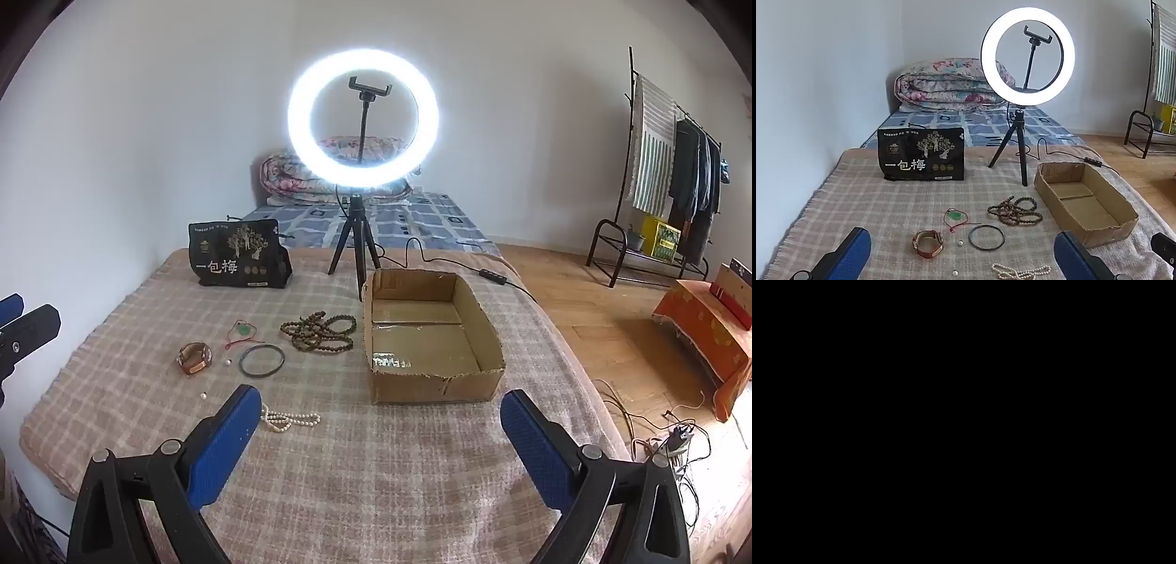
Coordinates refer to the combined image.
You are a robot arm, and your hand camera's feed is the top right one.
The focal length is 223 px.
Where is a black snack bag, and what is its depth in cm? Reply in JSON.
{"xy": [921, 155], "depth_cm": 59.0}
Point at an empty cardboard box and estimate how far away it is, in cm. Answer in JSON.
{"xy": [1085, 205], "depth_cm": 48.9}
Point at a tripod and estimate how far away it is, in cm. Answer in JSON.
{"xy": [1020, 135], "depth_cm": 59.1}
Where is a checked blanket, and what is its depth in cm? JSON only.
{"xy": [894, 214], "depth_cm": 48.0}
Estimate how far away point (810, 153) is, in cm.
52.4
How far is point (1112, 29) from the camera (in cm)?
145.7
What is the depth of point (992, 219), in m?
0.472
